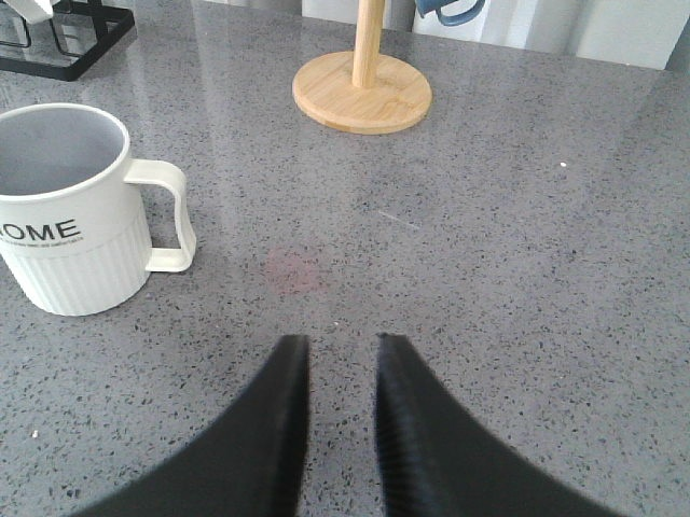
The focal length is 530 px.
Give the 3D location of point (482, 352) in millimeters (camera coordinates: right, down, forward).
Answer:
(79, 63, 316)

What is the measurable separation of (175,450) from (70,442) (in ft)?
0.168

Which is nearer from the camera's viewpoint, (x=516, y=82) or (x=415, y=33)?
(x=516, y=82)

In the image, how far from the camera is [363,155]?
17.17 inches

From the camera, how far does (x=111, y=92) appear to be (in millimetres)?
465

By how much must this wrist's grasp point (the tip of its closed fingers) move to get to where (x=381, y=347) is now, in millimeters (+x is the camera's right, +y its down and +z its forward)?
(18, 27, 196)

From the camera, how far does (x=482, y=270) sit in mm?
360

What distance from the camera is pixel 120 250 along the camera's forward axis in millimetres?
295

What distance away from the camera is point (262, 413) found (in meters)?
0.081

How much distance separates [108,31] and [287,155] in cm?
24.9

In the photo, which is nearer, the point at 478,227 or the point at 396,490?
the point at 396,490

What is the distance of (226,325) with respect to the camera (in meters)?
0.315

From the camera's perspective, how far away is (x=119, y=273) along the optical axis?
30.3 cm

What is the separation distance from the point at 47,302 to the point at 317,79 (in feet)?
0.991

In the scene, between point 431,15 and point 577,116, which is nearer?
point 577,116

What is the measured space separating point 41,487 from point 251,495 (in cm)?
24.5

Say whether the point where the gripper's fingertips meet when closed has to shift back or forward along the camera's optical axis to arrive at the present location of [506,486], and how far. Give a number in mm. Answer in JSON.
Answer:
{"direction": "back", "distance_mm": 54}

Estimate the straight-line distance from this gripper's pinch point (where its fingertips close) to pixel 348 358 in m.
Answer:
0.192

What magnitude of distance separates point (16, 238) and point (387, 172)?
259 millimetres

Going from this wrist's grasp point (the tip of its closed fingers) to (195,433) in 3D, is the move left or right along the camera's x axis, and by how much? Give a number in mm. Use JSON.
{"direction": "left", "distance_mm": 79}

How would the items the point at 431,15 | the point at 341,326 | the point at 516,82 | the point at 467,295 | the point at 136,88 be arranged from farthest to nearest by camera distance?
the point at 431,15 > the point at 516,82 > the point at 136,88 > the point at 467,295 > the point at 341,326

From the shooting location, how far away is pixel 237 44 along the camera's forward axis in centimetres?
54.2

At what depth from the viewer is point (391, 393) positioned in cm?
9.3

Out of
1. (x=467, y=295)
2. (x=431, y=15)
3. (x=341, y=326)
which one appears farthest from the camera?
(x=431, y=15)

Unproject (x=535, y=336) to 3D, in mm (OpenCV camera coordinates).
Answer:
(115, 55, 327)

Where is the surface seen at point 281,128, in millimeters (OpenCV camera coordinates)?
(-58, -102, 452)

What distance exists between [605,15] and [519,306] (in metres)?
0.385
